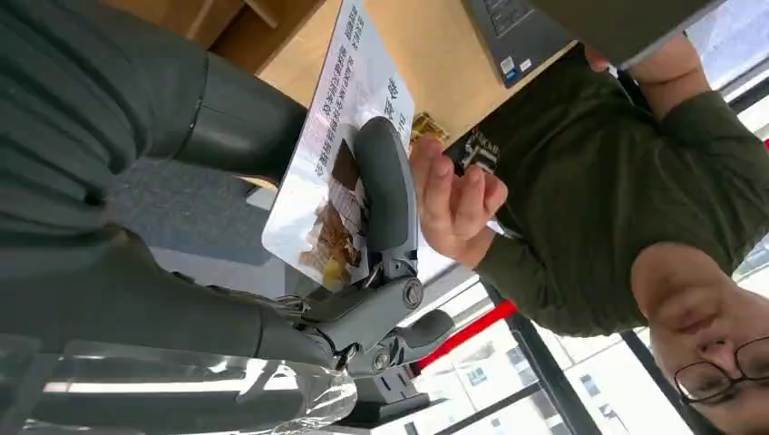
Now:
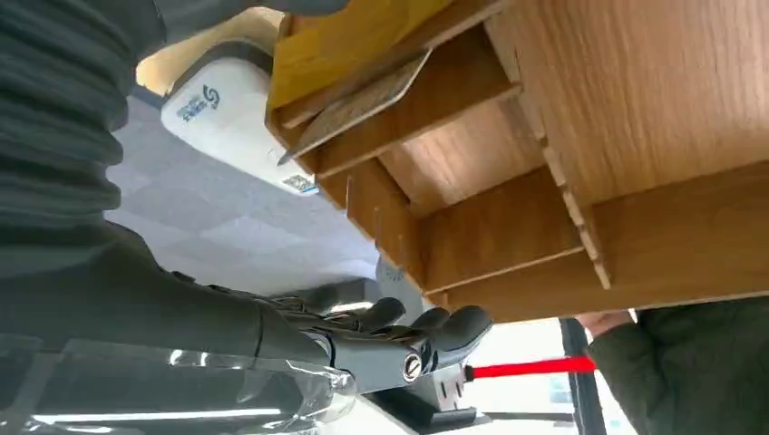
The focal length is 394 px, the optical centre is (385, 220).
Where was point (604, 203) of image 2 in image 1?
out of view
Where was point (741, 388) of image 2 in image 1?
[583, 233]
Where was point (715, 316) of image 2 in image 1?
[546, 187]
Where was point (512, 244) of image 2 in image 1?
[188, 19]
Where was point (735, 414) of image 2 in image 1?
[589, 256]
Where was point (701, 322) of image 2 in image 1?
[539, 196]
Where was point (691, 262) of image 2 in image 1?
out of view
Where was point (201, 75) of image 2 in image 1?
out of view
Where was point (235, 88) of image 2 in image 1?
out of view
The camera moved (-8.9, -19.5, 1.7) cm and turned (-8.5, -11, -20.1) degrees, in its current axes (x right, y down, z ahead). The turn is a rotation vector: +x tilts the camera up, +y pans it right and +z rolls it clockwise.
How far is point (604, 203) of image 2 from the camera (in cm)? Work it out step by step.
Same point in image 1: out of view, so can't triangulate
Depth by eye: about 22.3 cm
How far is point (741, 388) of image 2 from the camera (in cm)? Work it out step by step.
Same point in image 1: (583, 233)
Lens distortion: small
With the camera's turn undone = (583, 233) rotated by (8.5, 11, 20.1) degrees = (677, 263)
Parallax in y = 263 - 388 = -125 px
Pixels from centre = 263 - 220 = 43 px
Depth = (focal length * move down - pixels from centre * move ahead) / parallax = (394 * (-19.5) - 43 * 1.7) / (-125) = (-7683 - 73.1) / (-125) = -7756.1 / (-125) = 62.0 cm
